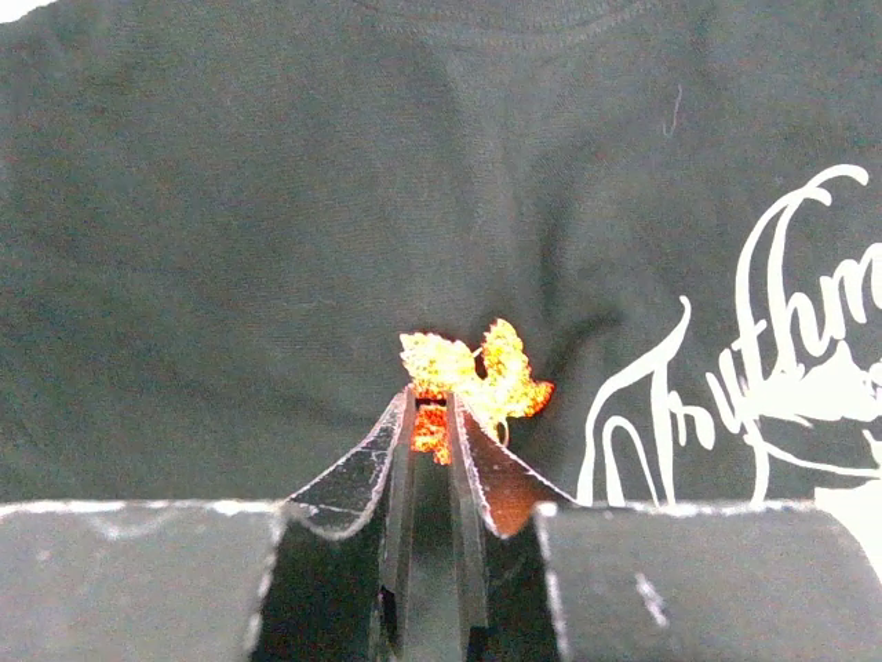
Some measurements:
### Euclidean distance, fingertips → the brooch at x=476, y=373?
1.6 cm

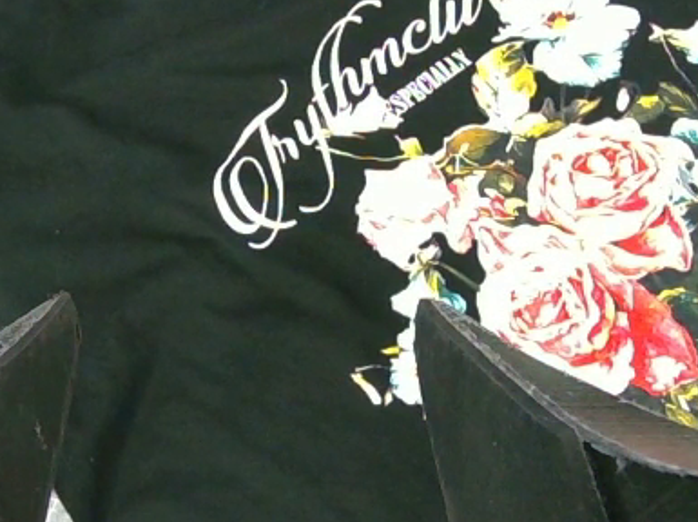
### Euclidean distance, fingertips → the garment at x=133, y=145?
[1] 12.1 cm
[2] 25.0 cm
2

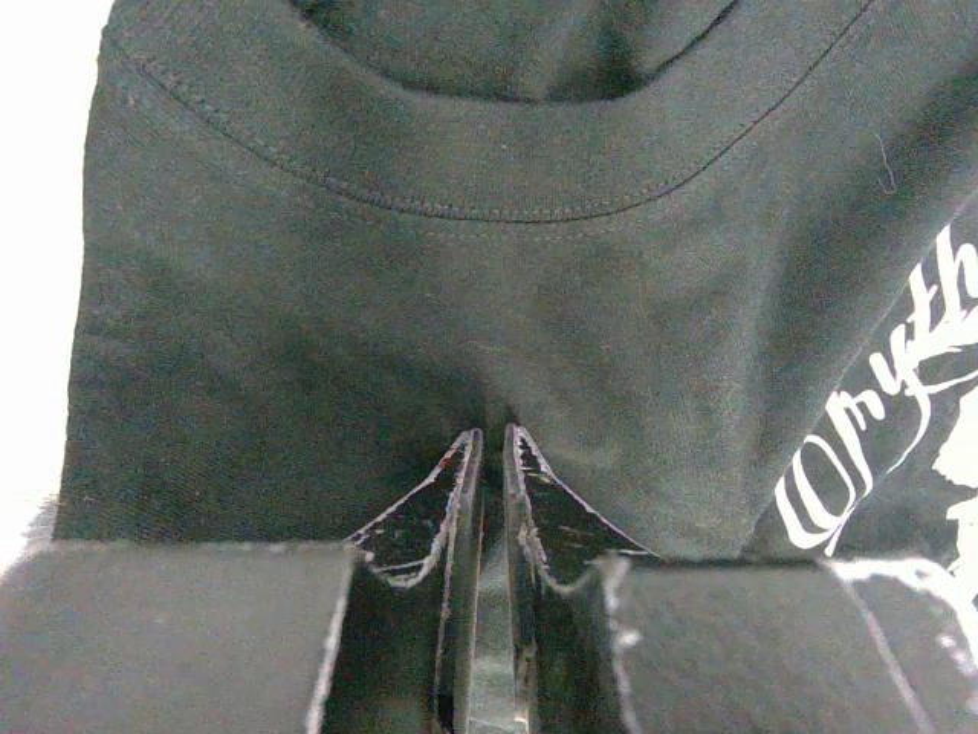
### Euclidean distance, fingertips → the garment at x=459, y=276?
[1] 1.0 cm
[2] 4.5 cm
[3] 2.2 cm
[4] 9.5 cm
2

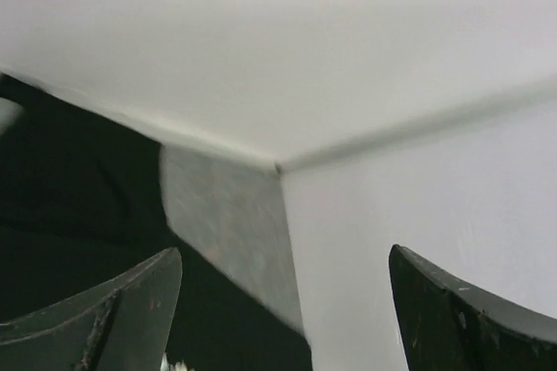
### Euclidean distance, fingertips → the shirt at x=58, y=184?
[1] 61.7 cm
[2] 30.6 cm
2

